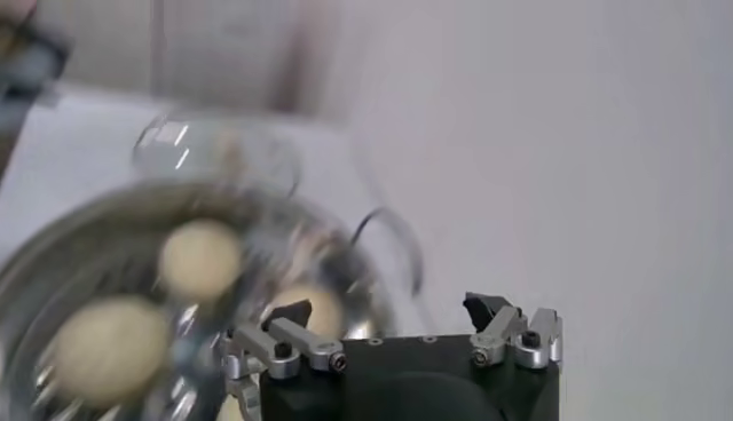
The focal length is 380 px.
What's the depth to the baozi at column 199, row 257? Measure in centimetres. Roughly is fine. It's 36 centimetres away.
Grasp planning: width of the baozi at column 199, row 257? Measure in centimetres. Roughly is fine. I'd put it at 8 centimetres.
